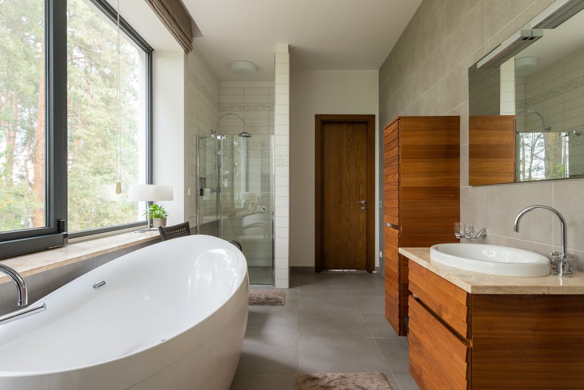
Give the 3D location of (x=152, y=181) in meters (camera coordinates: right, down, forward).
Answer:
(-1.49, -0.15, 3.38)

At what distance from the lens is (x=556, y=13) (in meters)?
1.35

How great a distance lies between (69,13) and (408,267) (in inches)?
117

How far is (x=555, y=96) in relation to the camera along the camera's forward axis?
4.51 ft

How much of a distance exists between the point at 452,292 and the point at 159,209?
2559 millimetres

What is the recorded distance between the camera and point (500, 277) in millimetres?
1179

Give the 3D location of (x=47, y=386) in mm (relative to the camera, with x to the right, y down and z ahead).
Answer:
(-573, 448, 739)

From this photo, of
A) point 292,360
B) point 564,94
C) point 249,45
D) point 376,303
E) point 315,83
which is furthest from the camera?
point 315,83

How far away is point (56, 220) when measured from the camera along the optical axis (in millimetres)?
1931

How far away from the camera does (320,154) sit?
4387 mm

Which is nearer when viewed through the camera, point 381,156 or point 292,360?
point 292,360

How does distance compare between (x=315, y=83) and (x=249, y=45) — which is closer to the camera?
(x=249, y=45)

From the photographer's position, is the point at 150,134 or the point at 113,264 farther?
the point at 150,134

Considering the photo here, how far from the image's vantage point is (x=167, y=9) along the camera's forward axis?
9.08 ft

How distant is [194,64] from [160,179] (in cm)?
142

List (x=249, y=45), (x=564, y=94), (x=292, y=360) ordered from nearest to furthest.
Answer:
(x=564, y=94) < (x=292, y=360) < (x=249, y=45)

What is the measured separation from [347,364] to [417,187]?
127 cm

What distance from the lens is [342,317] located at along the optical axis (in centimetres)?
272

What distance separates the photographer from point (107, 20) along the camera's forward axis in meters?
2.65

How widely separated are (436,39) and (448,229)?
5.03 ft

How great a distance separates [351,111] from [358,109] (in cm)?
10

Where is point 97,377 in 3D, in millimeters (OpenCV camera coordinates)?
(-483, 452, 785)

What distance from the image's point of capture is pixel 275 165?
365 cm
